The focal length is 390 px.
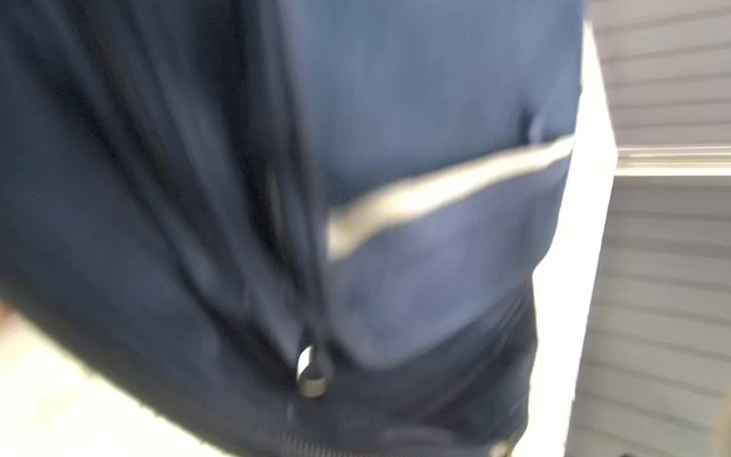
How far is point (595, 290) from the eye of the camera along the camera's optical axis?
717mm

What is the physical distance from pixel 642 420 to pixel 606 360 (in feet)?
0.356

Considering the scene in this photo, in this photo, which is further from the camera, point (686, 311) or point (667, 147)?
point (667, 147)

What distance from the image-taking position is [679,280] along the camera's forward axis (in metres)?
0.628

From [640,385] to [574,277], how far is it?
0.812 ft

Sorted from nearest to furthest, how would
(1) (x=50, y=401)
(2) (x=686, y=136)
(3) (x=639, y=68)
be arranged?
(1) (x=50, y=401) → (3) (x=639, y=68) → (2) (x=686, y=136)

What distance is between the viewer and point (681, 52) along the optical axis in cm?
52.1

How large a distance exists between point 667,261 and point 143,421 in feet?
2.682

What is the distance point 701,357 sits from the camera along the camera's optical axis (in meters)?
0.567

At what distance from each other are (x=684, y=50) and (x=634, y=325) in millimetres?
430

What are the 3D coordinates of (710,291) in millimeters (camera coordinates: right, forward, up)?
(602, 592, -100)

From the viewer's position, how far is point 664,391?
1.909 ft

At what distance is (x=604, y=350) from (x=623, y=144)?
1.281ft

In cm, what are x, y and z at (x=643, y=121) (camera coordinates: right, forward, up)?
(51.3, 66.4, 18.5)

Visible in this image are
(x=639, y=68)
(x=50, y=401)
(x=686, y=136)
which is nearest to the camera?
(x=50, y=401)

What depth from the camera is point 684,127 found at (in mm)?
633

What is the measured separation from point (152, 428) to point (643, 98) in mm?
777

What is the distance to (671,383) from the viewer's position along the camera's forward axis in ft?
1.903

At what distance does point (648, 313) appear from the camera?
64.1 centimetres

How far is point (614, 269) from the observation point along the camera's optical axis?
70.9cm

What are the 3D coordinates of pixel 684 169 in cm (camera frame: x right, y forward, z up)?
(62.1, 68.4, 11.0)

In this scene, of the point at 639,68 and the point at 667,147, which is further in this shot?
the point at 667,147

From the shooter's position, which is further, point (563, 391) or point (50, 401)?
point (563, 391)
